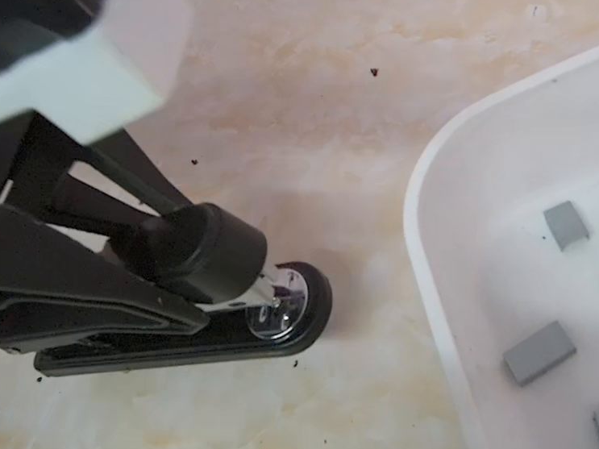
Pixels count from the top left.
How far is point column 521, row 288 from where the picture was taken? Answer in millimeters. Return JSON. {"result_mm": 222}
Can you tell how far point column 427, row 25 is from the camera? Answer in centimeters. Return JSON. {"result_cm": 33.1}
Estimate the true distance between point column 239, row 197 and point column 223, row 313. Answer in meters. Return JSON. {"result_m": 0.099}
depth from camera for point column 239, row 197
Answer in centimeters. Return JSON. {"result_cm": 32.3}
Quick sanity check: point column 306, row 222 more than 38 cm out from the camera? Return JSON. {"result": false}
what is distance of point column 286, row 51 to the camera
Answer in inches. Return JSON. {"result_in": 14.7}
